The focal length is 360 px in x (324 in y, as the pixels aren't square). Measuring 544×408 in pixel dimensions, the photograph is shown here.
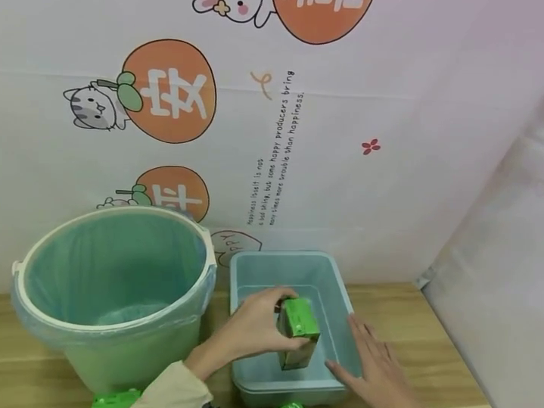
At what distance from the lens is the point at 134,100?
1.551 ft

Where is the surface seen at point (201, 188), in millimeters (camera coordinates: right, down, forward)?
(-120, -29, 603)

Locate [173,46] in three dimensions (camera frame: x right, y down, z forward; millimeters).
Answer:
(-120, -214, 427)

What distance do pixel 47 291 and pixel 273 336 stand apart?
13.28 inches

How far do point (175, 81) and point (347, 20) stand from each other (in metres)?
0.233

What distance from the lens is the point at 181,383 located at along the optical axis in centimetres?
41.5

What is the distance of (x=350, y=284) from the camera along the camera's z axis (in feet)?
3.000

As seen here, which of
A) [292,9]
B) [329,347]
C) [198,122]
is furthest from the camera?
[329,347]

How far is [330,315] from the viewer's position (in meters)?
0.736

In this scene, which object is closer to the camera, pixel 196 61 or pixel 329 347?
pixel 196 61

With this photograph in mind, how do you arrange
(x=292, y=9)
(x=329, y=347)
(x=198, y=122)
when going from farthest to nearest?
1. (x=329, y=347)
2. (x=198, y=122)
3. (x=292, y=9)

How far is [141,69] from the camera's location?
1.460ft

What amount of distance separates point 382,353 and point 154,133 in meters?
0.510

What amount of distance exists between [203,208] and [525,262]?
571mm

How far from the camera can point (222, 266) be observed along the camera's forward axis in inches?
30.27

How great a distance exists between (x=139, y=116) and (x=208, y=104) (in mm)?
99

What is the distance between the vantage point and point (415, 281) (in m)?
0.918

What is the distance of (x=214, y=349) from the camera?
445mm

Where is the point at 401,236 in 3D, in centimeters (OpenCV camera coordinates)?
(27.9, 7.6, 79.0)

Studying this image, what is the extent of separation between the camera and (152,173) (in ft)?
1.885

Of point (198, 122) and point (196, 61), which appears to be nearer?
point (196, 61)

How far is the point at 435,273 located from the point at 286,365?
20.36 inches

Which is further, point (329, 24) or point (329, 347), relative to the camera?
point (329, 347)
